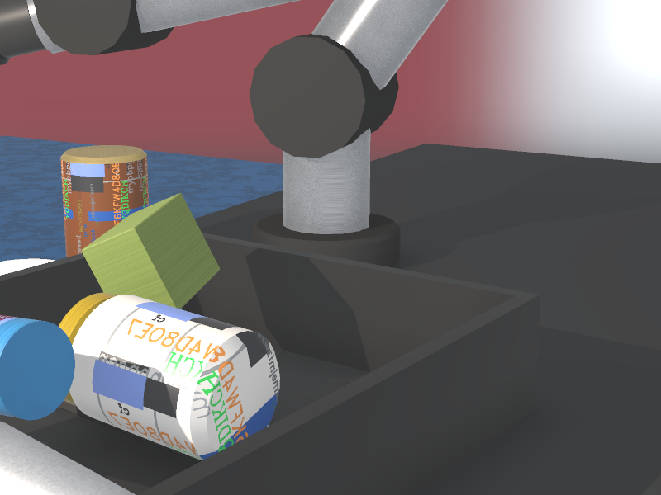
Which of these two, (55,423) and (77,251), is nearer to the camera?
(55,423)

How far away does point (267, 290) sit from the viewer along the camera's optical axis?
78.9 centimetres

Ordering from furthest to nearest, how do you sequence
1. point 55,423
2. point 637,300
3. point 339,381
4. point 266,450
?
point 637,300 → point 339,381 → point 55,423 → point 266,450

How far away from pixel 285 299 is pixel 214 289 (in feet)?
0.216

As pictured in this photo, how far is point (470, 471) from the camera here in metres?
0.611

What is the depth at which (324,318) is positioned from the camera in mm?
764

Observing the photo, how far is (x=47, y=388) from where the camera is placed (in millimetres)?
551

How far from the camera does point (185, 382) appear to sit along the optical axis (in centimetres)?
56.5

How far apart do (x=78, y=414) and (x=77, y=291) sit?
0.111 metres

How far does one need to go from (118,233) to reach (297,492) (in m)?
0.234

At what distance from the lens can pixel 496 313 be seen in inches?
25.24

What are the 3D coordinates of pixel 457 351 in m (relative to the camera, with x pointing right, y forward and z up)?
(0.068, 0.597, -0.056)

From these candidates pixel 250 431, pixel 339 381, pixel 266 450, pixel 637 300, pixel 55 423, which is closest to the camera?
pixel 266 450

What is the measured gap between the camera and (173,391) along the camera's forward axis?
0.568 m

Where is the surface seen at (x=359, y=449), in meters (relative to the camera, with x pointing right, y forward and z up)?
(0.014, 0.529, -0.096)

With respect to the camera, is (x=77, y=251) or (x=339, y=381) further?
(x=77, y=251)

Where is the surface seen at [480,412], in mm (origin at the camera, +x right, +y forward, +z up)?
(85, 632, -93)

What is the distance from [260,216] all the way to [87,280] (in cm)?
47.0

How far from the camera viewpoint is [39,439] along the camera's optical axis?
25.33 inches

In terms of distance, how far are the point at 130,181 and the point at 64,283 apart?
0.224m

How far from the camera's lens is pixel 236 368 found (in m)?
0.577

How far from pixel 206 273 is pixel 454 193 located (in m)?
0.682

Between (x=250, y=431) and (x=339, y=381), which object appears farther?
(x=339, y=381)
